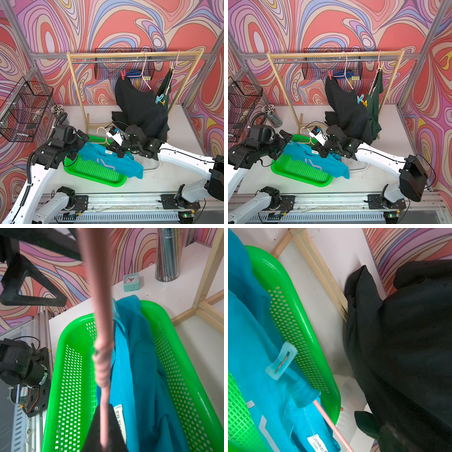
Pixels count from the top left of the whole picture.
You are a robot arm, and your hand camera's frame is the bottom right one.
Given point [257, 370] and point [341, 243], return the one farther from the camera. Point [341, 243].
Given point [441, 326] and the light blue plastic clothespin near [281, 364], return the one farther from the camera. Point [441, 326].
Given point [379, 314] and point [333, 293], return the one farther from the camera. Point [379, 314].
